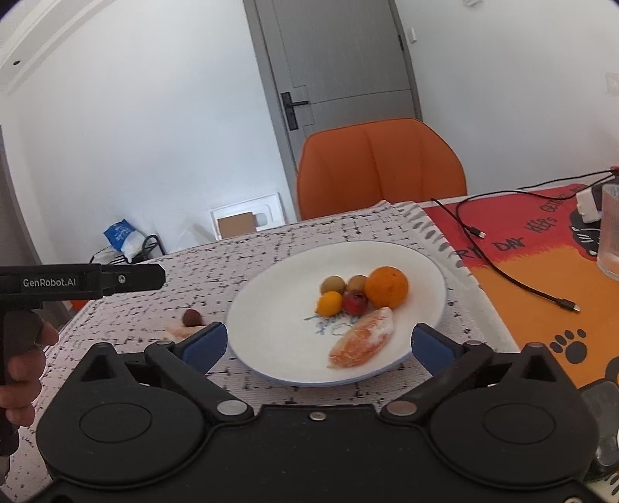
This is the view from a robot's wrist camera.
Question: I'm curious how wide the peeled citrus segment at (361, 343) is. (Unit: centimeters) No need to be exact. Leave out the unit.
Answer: 3

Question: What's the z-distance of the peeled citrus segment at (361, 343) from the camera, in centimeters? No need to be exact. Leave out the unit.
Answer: 22

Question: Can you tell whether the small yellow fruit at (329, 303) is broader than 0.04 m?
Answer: No

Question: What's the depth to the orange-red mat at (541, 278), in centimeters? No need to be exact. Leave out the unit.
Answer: 26

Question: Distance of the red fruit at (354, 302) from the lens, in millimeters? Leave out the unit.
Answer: 269

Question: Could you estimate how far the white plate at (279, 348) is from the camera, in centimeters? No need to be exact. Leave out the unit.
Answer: 26

